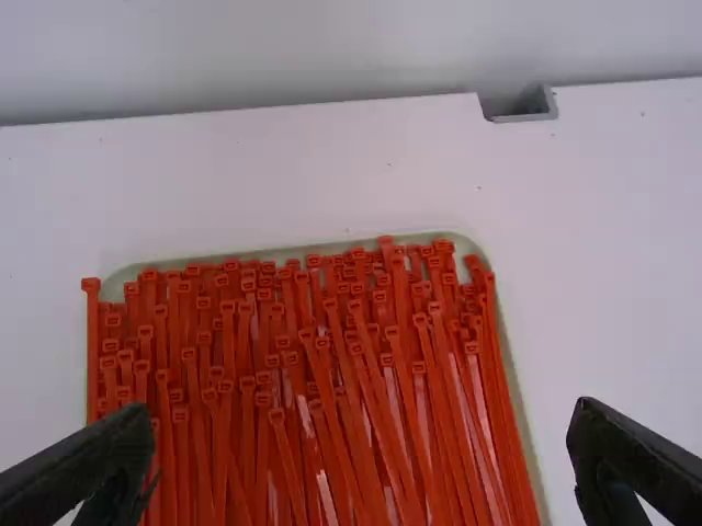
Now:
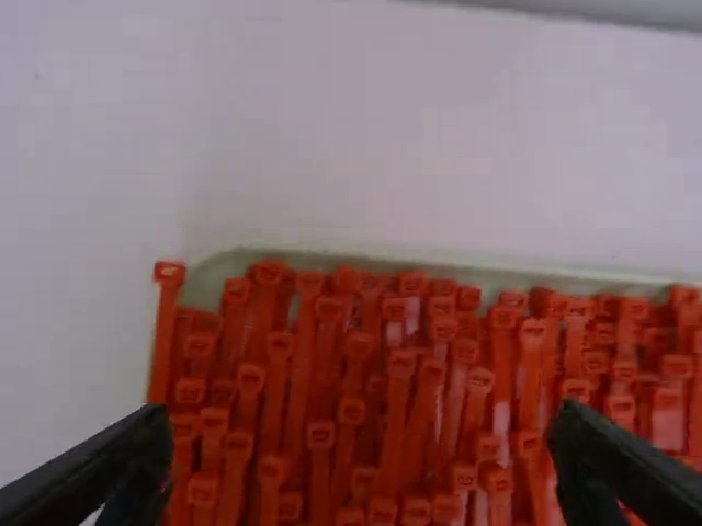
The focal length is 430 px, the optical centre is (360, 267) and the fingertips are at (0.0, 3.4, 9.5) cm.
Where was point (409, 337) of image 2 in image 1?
[233, 294]
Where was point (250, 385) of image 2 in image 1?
[146, 336]
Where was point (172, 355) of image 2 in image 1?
[98, 328]
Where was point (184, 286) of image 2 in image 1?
[101, 291]
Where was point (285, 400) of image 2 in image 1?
[167, 341]
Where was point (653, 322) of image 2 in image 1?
[375, 260]
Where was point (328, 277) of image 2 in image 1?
[183, 272]
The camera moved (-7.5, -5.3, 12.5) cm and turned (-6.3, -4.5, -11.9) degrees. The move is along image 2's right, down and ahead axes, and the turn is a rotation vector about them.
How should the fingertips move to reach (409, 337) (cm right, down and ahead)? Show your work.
Same point in image 1: (233, 294)
Lens distortion: small
Corrected for the turn = (233, 294) rotated by (6.3, 4.5, 11.9) degrees = (271, 224)
Parallax in x = 271 - 409 = -138 px
Pixels from centre = 271 - 360 = -89 px
Depth = (focal length · move right - pixels from centre · move ahead) / parallax = (430 · (-7.5) - (-89) · 12.5) / (-138) = (-3225 - (-1112.5)) / (-138) = -2112.5 / (-138) = 15.3 cm
Right of the camera = (x - centre x) · depth / focal length = (409 - 360) · 15.3 / 430 = 1.7 cm
Down from the camera = (y - centre y) · depth / focal length = (337 - 267) · 15.3 / 430 = 2.5 cm
Offset = (right, down, depth) - fingertips = (1.7, 2.5, 15.3) - (0.0, 3.4, 9.5) = (1.7, -0.9, 5.8) cm
Is that point where the fingertips would close? no
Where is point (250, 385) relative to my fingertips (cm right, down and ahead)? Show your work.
Same point in image 1: (146, 336)
Lens distortion: small
Corrected for the turn = (146, 336) rotated by (6.3, 4.5, 11.9) degrees = (183, 247)
Parallax in y = 247 - 385 = -138 px
Pixels from centre = 247 - 267 = -20 px
Depth = (focal length · move down - pixels from centre · move ahead) / parallax = (430 · (-5.3) - (-20) · 12.5) / (-138) = (-2279 - (-250)) / (-138) = -2029 / (-138) = 14.7 cm
Right of the camera = (x - centre x) · depth / focal length = (250 - 360) · 14.7 / 430 = -3.8 cm
Down from the camera = (y - centre y) · depth / focal length = (385 - 267) · 14.7 / 430 = 4.0 cm
Offset = (right, down, depth) - fingertips = (-3.8, 4.0, 14.7) - (0.0, 3.4, 9.5) = (-3.8, 0.6, 5.2) cm
Is that point where the fingertips would close? no
